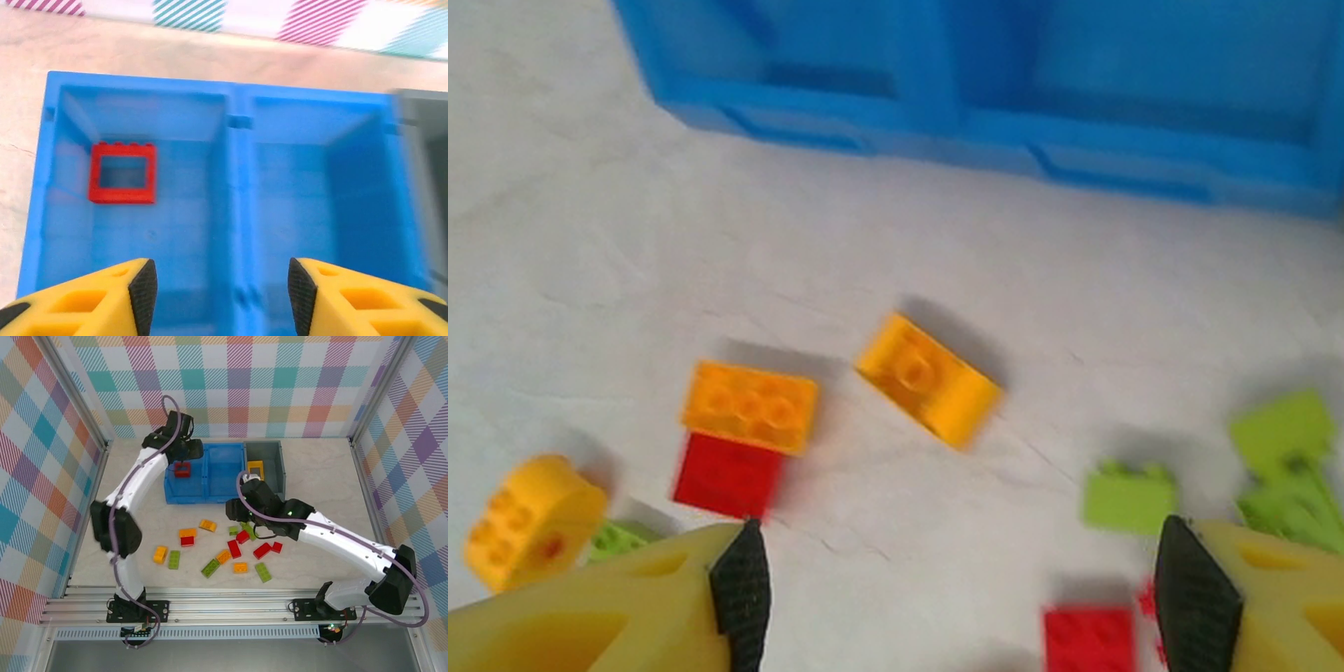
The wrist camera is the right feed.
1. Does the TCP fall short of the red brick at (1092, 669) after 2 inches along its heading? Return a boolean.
True
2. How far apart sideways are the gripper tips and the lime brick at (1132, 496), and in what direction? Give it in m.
Taken left-right from the claw, the lime brick at (1132, 496) is located 0.062 metres right.
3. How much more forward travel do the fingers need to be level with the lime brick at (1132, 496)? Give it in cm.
To be level with the lime brick at (1132, 496), the gripper must still advance 14.1 centimetres.
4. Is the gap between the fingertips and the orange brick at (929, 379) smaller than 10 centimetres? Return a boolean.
False
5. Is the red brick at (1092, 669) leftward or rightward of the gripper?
With respect to the fingers, the red brick at (1092, 669) is located on the right.
